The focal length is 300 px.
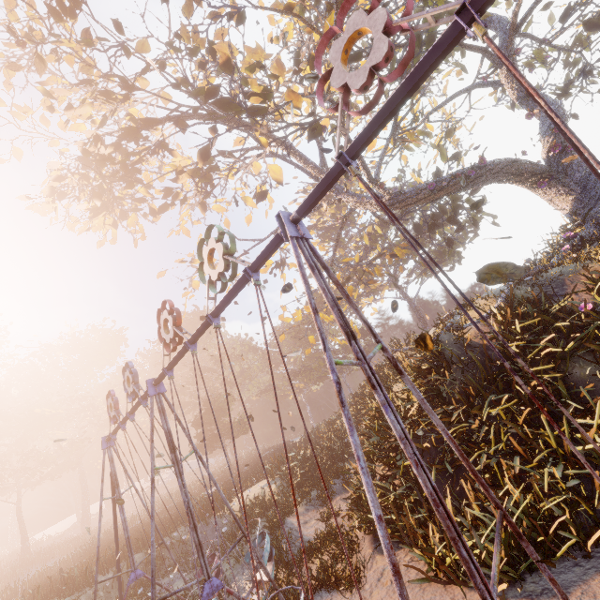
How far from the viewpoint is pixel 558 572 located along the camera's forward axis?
4883mm

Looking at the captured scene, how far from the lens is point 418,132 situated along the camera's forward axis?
19.5m

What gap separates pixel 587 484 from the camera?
19.0ft

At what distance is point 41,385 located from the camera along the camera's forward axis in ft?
169

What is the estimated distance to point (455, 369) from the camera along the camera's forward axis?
8859 mm

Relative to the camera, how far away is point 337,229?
1711 inches

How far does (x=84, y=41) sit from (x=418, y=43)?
1325cm

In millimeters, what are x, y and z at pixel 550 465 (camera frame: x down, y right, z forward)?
(3555, 5388, 6445)

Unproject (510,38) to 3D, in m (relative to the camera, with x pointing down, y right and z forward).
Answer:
(-13.01, 10.49, 14.95)

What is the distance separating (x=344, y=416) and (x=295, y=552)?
1072cm

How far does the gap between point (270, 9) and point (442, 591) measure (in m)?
16.1

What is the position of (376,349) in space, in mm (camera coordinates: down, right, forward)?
(581, 901, 3539)

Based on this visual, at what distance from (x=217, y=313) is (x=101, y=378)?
229 feet

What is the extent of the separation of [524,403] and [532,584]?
145 inches

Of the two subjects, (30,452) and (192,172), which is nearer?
(192,172)

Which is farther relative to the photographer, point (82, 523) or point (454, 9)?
point (82, 523)

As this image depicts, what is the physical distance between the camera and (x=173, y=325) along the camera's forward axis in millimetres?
6551

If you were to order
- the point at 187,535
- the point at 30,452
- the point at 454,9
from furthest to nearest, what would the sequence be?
the point at 30,452 > the point at 187,535 > the point at 454,9

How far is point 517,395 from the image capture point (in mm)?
7715

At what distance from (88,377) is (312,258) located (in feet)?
234

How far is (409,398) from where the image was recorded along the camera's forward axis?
33.5ft

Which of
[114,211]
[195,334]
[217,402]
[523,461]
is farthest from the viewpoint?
[217,402]

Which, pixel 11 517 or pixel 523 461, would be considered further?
pixel 11 517
